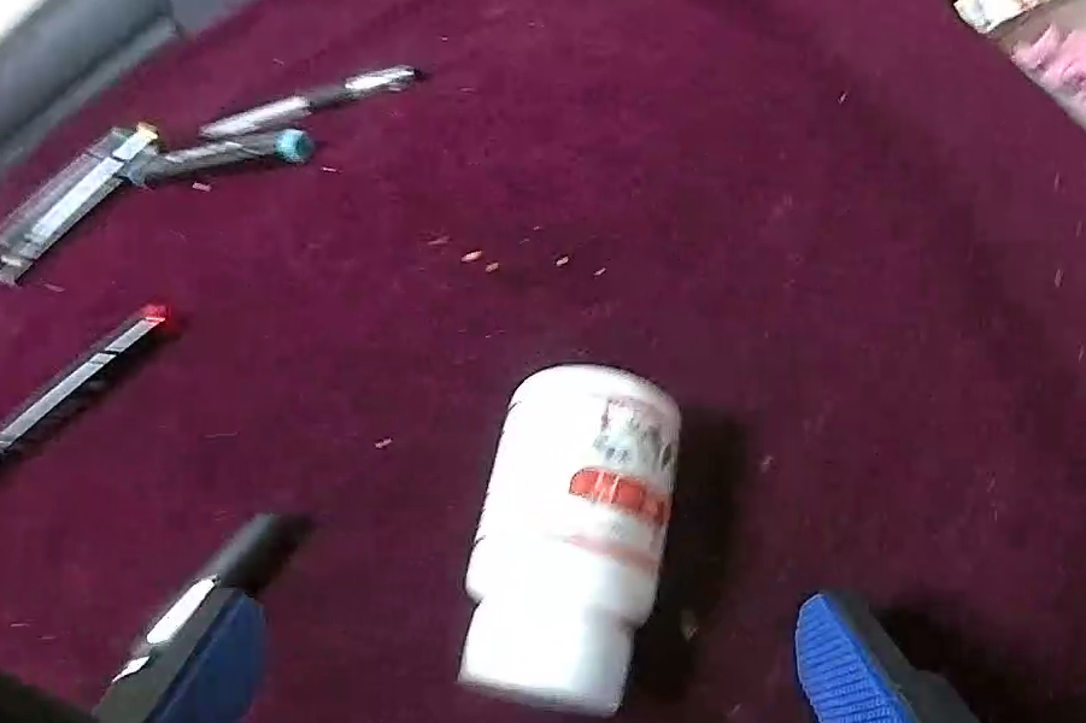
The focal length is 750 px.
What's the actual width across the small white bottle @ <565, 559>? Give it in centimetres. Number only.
3.5
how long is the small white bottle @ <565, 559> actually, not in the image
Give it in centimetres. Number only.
6.5
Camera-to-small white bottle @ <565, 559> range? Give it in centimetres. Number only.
13.3
